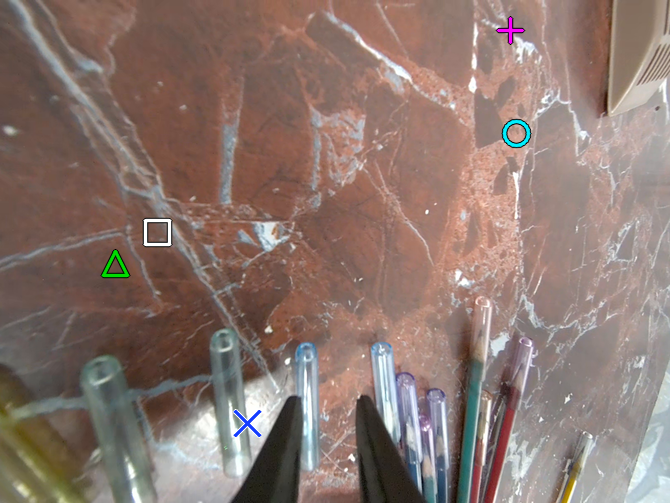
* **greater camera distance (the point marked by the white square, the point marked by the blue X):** point marked by the blue X
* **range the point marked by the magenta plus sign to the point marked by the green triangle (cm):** 20
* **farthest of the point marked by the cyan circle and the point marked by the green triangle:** point marked by the cyan circle
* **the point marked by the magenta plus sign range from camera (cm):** 15
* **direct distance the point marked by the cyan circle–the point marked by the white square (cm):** 18
